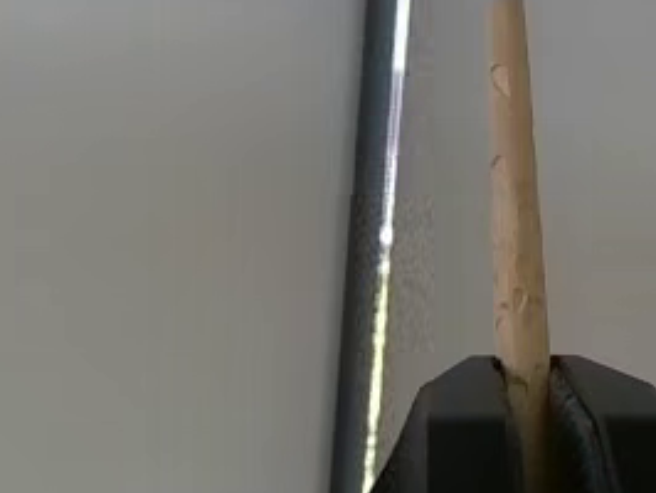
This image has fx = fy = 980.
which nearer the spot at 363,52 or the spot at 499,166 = spot at 499,166
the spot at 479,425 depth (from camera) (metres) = 0.075
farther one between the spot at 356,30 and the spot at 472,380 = spot at 356,30
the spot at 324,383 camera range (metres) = 0.733
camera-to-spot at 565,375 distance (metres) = 0.088
